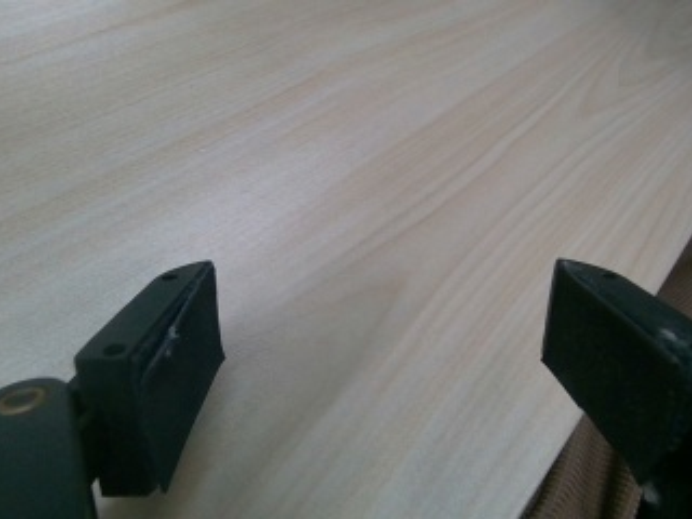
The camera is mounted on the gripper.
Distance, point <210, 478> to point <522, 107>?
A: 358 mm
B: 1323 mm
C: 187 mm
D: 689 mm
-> C: 187 mm
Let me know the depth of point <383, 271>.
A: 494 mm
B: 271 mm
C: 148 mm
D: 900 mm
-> C: 148 mm
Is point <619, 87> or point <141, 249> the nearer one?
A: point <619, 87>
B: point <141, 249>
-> B: point <141, 249>
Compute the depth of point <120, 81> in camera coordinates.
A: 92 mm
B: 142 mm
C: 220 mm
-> B: 142 mm
